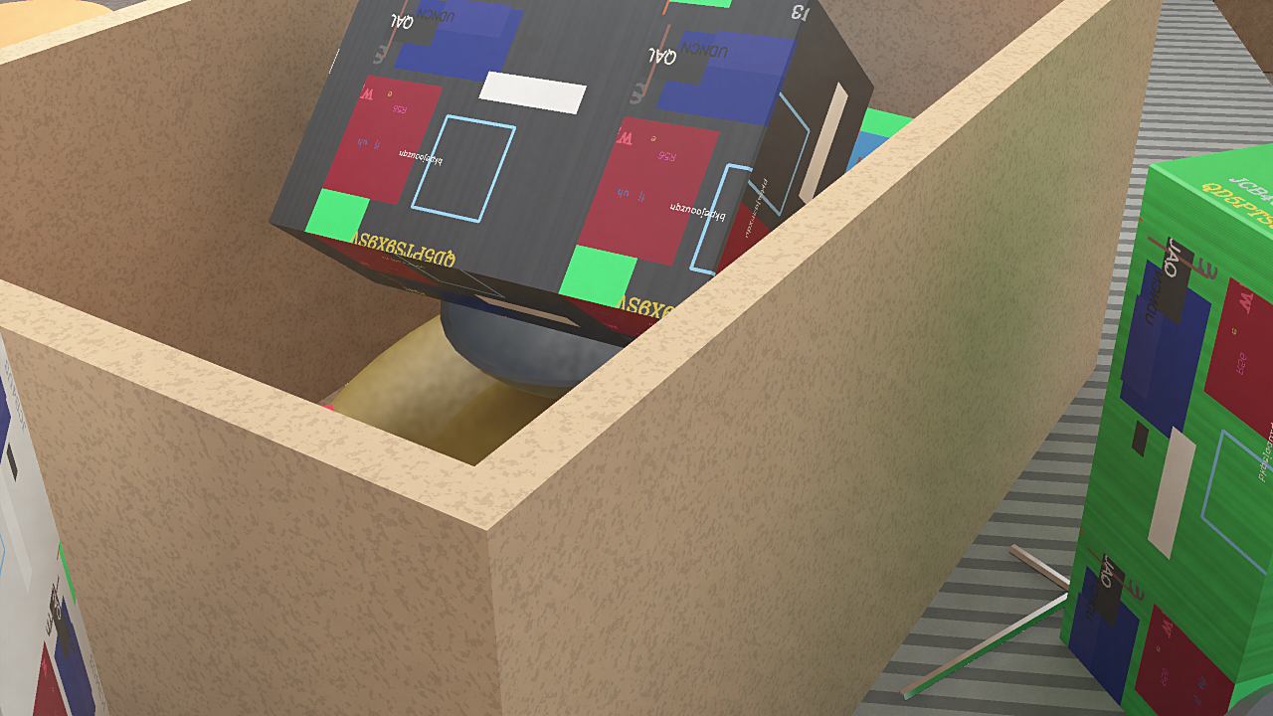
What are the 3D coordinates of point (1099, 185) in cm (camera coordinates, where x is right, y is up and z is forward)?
(16.1, 6.0, 49.1)

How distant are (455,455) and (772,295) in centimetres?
21.5

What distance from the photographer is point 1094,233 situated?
505 millimetres

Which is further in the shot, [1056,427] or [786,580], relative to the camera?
[1056,427]

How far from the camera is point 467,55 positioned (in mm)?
424

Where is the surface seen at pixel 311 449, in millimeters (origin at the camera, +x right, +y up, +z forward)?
(-54, -15, 233)

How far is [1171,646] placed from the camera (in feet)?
1.25

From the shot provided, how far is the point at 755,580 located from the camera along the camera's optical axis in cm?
31.5

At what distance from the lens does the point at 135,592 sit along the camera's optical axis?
0.29m

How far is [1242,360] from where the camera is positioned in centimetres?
33.5

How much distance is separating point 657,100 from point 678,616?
16.1 cm

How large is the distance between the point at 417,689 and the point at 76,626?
60mm

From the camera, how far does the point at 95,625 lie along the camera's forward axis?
0.31 m

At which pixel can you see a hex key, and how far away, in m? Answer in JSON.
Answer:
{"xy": [1000, 635], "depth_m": 0.434}

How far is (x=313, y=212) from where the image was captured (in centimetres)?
43.3

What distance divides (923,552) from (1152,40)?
20.8 centimetres

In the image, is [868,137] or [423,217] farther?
[868,137]

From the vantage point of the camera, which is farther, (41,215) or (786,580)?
(41,215)
